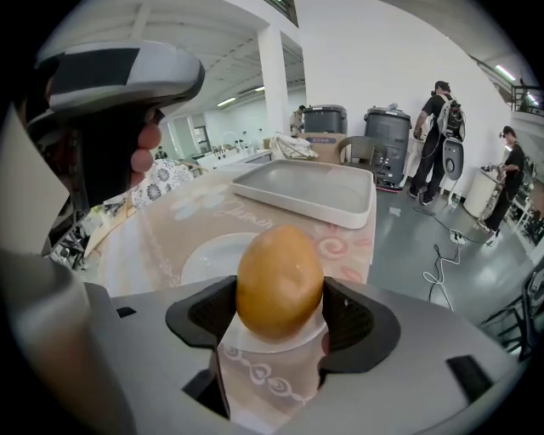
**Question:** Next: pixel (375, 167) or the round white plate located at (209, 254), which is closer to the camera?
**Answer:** round white plate located at (209, 254)

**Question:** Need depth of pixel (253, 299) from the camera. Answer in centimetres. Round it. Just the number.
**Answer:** 7

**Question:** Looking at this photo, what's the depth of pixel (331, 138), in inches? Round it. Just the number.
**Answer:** 50

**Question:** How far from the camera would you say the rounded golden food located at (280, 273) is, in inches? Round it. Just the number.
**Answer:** 3

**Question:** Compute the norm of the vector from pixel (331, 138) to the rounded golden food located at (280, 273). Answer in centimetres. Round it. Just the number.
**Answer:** 165

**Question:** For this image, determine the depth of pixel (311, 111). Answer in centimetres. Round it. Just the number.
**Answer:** 131

